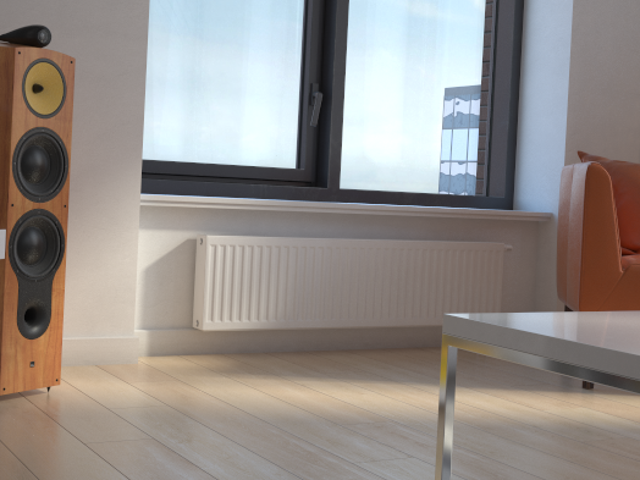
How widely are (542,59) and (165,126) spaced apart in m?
1.77

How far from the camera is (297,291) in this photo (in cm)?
422

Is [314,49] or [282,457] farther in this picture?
[314,49]

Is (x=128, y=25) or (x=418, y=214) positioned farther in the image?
(x=418, y=214)

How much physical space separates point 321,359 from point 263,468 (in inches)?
65.2

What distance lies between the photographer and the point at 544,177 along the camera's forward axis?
16.1 feet

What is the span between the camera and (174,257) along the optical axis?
409 centimetres

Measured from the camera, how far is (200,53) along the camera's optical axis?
14.5 feet

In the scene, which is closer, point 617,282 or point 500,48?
point 617,282

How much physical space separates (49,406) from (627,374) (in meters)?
2.02

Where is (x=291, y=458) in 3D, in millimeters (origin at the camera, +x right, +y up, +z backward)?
(-69, -525, -2621)

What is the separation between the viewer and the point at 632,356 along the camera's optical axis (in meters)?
1.48

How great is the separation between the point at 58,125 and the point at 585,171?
179cm

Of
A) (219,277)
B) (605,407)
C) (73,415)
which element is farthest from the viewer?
(219,277)

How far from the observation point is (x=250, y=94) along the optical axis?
454cm

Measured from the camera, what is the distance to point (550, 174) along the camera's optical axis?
4861 millimetres

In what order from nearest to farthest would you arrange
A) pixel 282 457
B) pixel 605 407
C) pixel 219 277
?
pixel 282 457 < pixel 605 407 < pixel 219 277

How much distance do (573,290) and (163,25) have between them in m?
1.92

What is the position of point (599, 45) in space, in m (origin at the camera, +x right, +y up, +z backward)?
(1.26, 0.87, -4.83)

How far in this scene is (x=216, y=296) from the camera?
4.06m

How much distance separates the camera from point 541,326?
1.74 meters

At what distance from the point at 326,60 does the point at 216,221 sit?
944 millimetres

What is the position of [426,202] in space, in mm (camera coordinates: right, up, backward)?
(480, 170, -4848)
